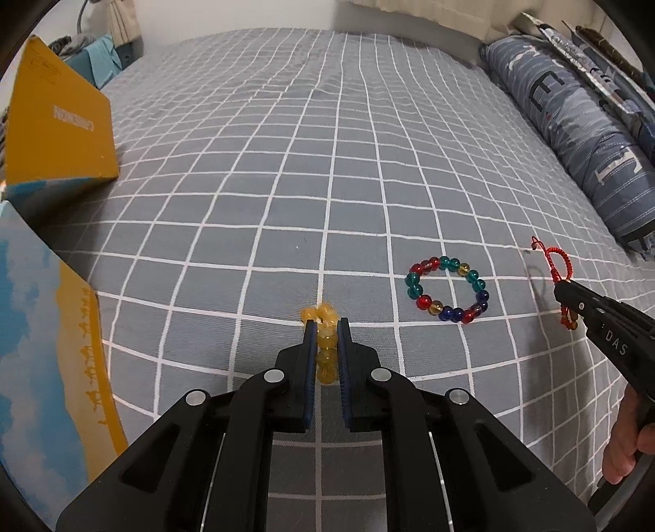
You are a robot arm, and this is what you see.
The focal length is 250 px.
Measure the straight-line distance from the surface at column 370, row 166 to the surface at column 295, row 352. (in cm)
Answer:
22.0 centimetres
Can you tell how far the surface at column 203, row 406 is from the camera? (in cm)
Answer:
5.6 centimetres
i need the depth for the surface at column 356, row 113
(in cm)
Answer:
32.7 centimetres
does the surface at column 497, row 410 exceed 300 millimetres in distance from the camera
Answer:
No
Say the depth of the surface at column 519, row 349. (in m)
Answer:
0.148 metres
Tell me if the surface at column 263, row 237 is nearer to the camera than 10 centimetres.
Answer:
No
